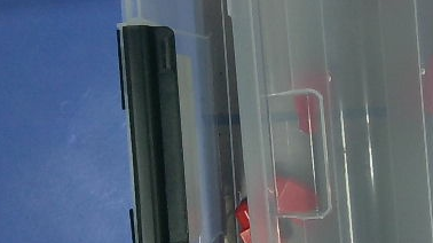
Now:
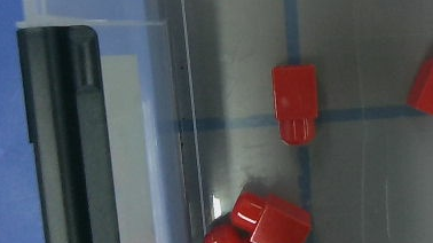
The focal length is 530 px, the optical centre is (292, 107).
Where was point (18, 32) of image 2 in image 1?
[120, 30]
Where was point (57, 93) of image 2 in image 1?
[147, 73]
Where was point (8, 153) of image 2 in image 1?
[80, 138]
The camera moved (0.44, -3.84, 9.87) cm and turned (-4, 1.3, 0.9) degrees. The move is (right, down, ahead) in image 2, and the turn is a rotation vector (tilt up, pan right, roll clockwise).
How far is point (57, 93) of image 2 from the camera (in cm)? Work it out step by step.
Match in image 1: (147, 73)
Lens distortion: small
Without the rotation = (147, 73) rotated by (4, -1.3, -0.9) degrees = (132, 38)
Parallax in x = 132 - 57 = 75 px
Pixels from centre = 132 - 292 = -160 px
Depth = (focal length * move right - pixels from centre * move ahead) / parallax = (530 * 0.44 - (-160) * 9.87) / 75 = (233.2 - (-1579.2)) / 75 = 1812.4 / 75 = 24.2 cm
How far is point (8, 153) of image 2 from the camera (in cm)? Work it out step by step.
Match in image 1: (80, 138)
Lens distortion: small
Without the rotation = (80, 138) rotated by (4, -1.3, -0.9) degrees = (67, 105)
Parallax in x = 67 - 8 = 59 px
Pixels from centre = 67 - 292 = -225 px
Depth = (focal length * move right - pixels from centre * move ahead) / parallax = (530 * 0.44 - (-225) * 9.87) / 59 = (233.2 - (-2220.75)) / 59 = 2453.95 / 59 = 41.6 cm
